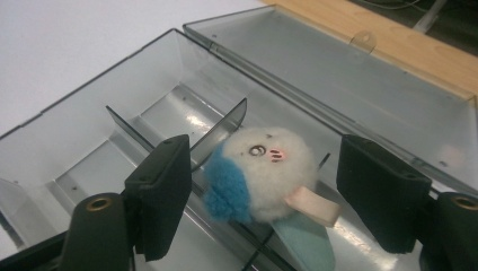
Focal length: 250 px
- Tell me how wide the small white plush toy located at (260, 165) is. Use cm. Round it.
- 5 centimetres
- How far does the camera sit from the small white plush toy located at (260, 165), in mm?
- 105 millimetres
